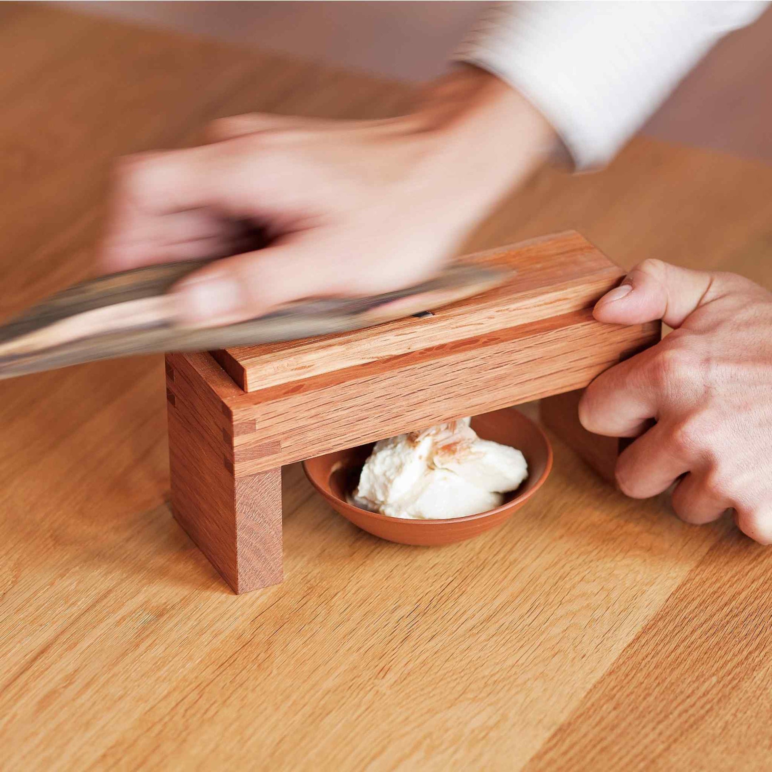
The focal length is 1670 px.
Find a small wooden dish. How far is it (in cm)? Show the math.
Pixel: (442, 530)
Edges: (330, 502), (550, 461)
Span in the image = √((550 − 330)² + (502 − 461)²) = 224 px
True span ≈ 8.6 cm
Depth = focal length × true span ÷ span in the image = 1670 × 8.6 ÷ 224 = 64.1 cm
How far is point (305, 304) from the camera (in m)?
0.590
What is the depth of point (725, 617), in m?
0.616
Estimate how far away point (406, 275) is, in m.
0.609
